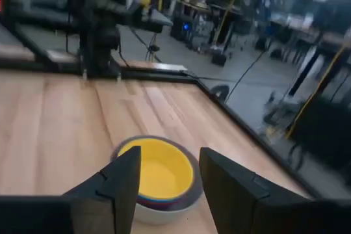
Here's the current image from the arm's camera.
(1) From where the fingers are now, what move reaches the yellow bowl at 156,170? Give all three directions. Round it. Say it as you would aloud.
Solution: left by zero inches, then down by six inches, then forward by eight inches
